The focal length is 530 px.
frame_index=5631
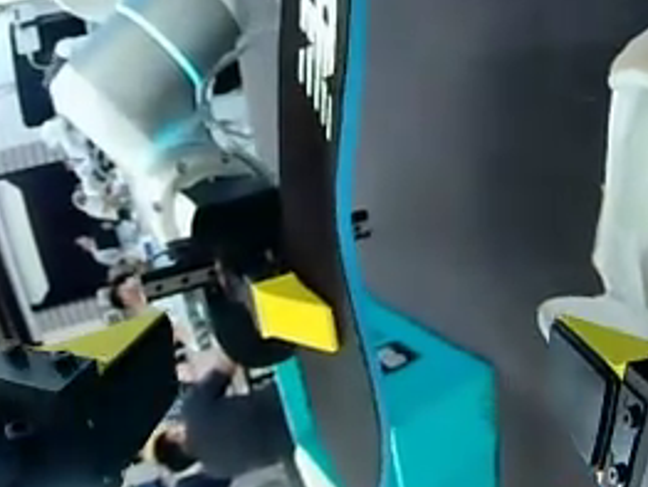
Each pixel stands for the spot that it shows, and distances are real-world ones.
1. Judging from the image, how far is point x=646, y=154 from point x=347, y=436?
210 millimeters.
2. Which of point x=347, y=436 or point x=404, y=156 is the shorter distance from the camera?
Point x=347, y=436.
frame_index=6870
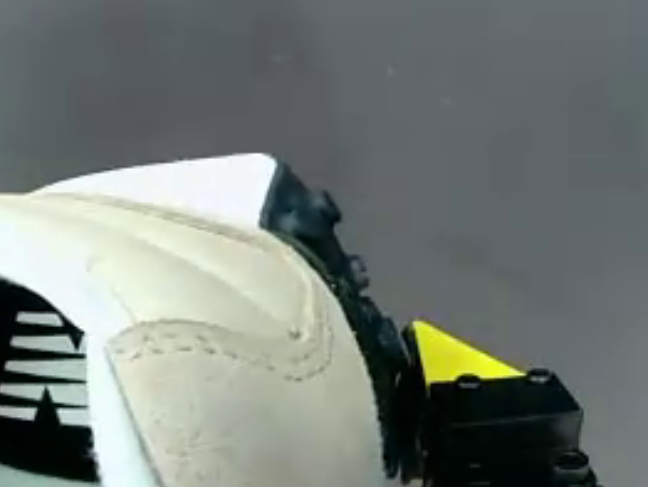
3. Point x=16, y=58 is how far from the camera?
356 millimeters.
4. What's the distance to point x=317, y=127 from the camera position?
358 millimeters.
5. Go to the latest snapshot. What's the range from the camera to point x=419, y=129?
356 millimeters.
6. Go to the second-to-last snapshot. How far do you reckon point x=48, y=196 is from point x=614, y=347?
7131 millimeters.
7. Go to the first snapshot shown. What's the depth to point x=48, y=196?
6186 millimeters.
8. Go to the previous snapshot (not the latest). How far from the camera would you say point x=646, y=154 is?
243 millimeters.
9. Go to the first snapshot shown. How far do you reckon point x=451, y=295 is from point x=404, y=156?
168 millimeters.
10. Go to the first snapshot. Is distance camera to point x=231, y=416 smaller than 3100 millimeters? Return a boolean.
True
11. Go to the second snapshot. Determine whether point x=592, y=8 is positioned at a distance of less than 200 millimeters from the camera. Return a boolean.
False
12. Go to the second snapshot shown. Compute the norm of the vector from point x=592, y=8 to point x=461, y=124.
142 millimeters.
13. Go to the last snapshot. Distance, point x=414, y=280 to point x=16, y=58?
362 millimeters.
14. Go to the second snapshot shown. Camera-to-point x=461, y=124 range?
354 millimeters.
